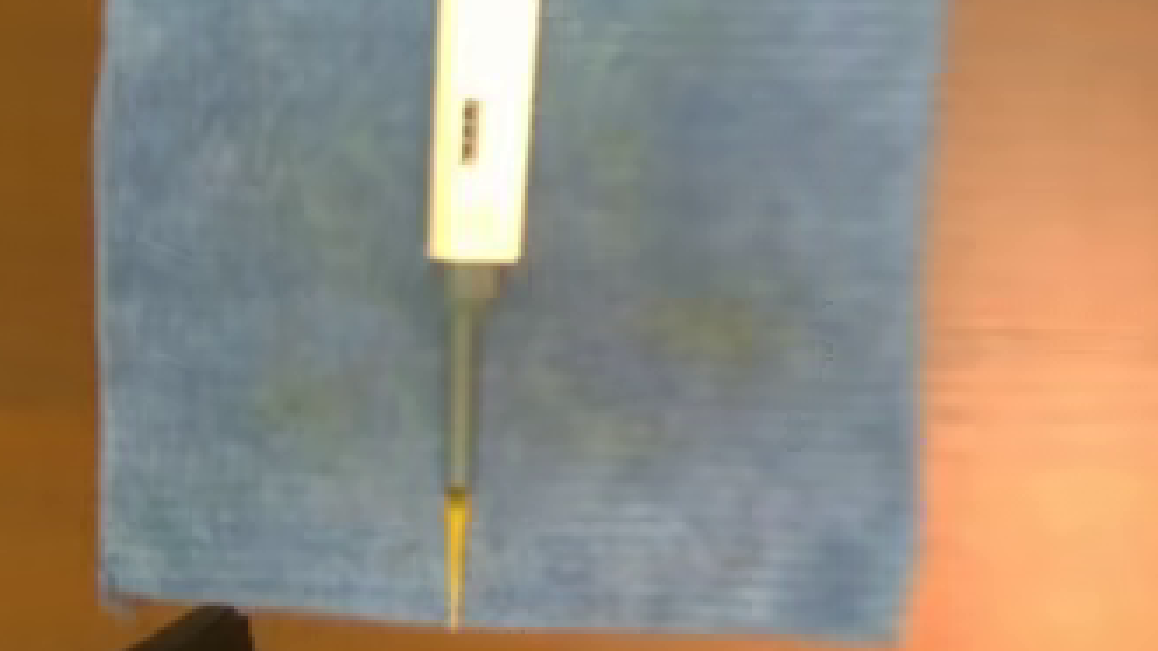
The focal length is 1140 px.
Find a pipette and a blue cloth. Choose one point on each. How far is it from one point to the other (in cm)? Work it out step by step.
Pipette: pixel (477, 120), depth ≈ 37.5 cm
Blue cloth: pixel (722, 152), depth ≈ 39.5 cm
Gap in the image plane ≈ 8.1 cm
Depth gap = 39.5 − 37.5 = 2.0 cm
Distance = √(gap in the image plane² + depth gap²) = √(8.1² + 2.0²) = 8.3 cm
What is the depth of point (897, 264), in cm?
39.6
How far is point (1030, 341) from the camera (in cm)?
39.8
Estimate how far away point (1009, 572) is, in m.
0.40
